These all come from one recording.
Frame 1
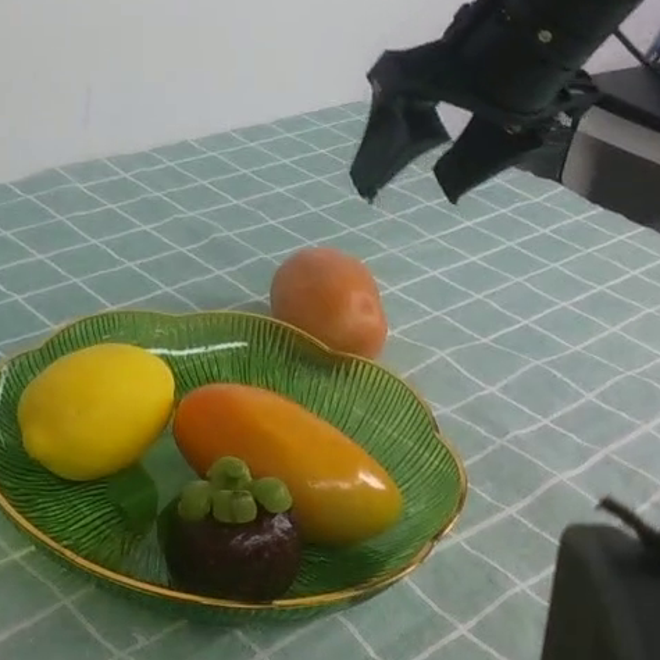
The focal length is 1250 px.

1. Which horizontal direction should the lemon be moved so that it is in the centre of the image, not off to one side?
Right
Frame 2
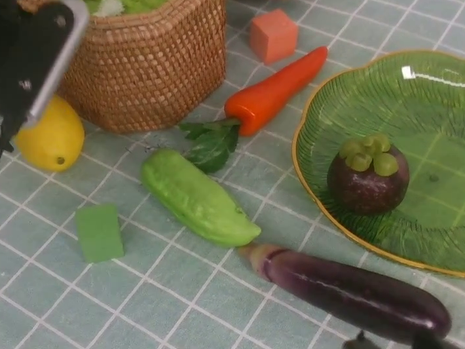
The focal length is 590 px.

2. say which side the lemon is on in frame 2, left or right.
Left
